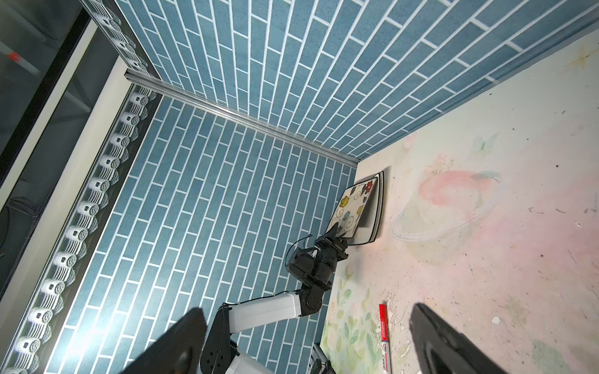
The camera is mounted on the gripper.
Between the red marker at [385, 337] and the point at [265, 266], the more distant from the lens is the point at [265, 266].
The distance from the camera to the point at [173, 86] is 80.0 centimeters.
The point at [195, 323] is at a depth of 8.9 centimeters.
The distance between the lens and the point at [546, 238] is 28.5 centimeters.
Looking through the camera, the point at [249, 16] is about 45.4 centimeters away.
